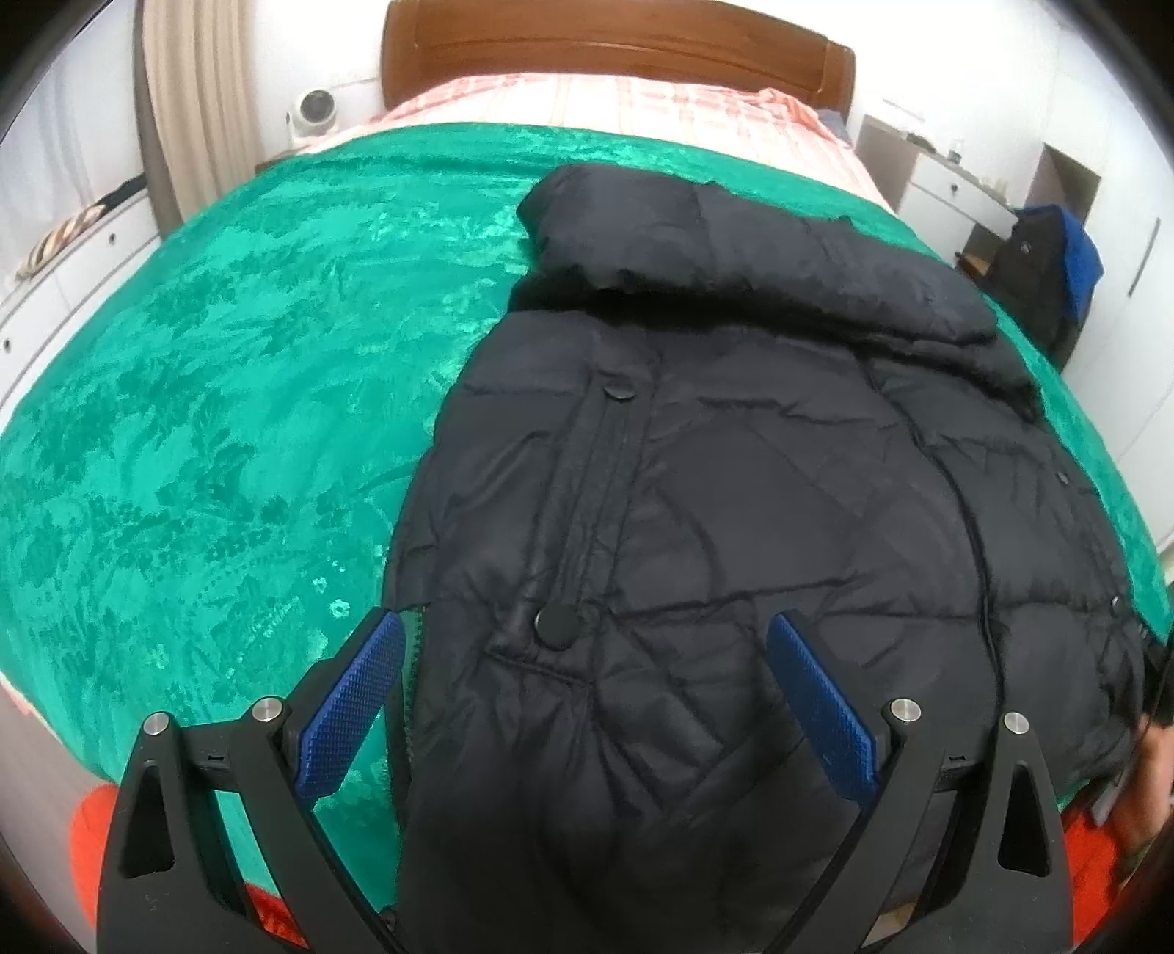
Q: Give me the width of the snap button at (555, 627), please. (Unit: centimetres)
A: 1.5 cm
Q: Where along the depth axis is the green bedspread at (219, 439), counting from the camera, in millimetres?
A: 202 mm
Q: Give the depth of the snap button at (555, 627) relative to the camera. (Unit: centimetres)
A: 13.4 cm
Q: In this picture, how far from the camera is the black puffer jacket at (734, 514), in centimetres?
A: 15.3 cm
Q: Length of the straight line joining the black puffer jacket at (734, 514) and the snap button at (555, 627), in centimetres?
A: 7.2 cm
